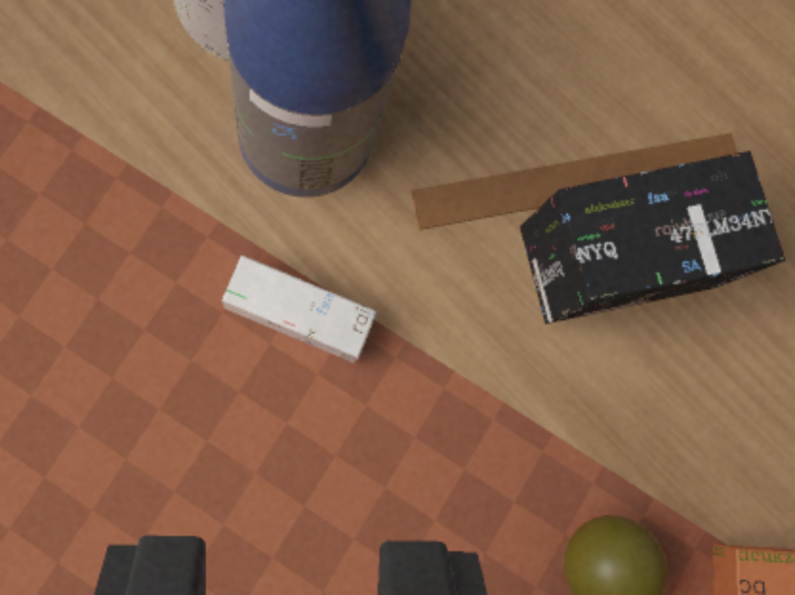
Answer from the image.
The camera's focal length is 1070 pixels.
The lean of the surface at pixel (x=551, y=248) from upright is 0 degrees.
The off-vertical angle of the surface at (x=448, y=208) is 90 degrees.
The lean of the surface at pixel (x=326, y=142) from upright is 0 degrees.
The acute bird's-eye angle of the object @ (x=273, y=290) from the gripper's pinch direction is 21 degrees.
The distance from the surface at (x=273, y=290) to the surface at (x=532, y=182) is 13 cm.
